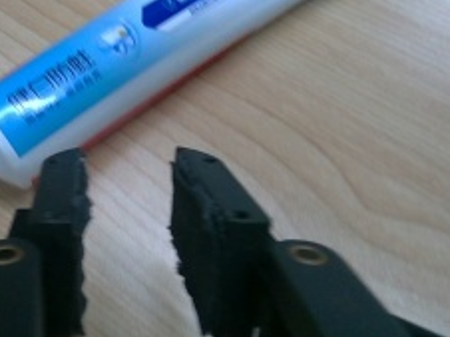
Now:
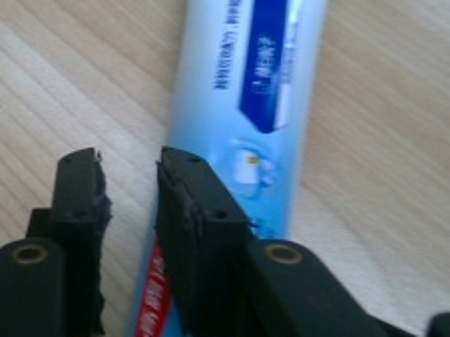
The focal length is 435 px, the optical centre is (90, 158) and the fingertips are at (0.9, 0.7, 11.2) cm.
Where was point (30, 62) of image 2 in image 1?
[32, 42]
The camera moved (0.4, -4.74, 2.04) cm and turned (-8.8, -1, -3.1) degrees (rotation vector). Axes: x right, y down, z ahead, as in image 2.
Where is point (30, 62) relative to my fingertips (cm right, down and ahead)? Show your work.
Match in image 1: (32, 42)
Lens distortion: small
Without the rotation = (32, 42) rotated by (8.8, 1, 3.1) degrees = (45, -36)
Disparity in y = -36 − 62 = -98 px
Pixels from centre = -36 − 158 = -194 px
Depth = (focal length × move down − pixels from centre × move ahead) ÷ disparity = (435 × (-4.74) − (-194) × 2.04) ÷ (-98) = (-2061.9 − (-395.76)) ÷ (-98) = -1666.14 ÷ (-98) = 17.0 cm
Right of the camera = (x − centre x) × depth ÷ focal length = (30 − 90) × 17.0 ÷ 435 = -2.3 cm
Down from the camera = (y − centre y) × depth ÷ focal length = (62 − 158) × 17.0 ÷ 435 = -3.8 cm
From the fingertips = (right, down, depth) − fingertips = (-2.3, -3.8, 17.0) − (0.9, 0.7, 11.2) = (-3.2, -4.5, 5.8) cm
Would closing now pinch that exact spot? no
